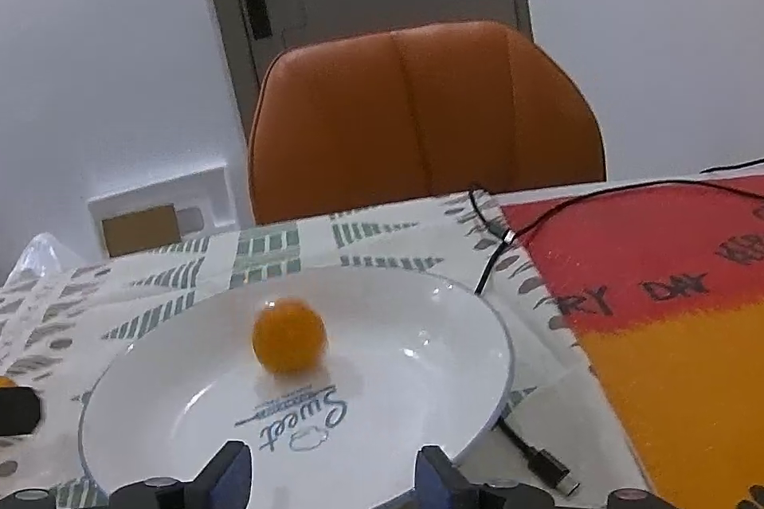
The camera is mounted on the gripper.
Operator: The small orange fruit at (288, 336): how wide?
Robot: 0.039 meters
Operator: Let me know the depth of the white plate.
Robot: 0.301 meters
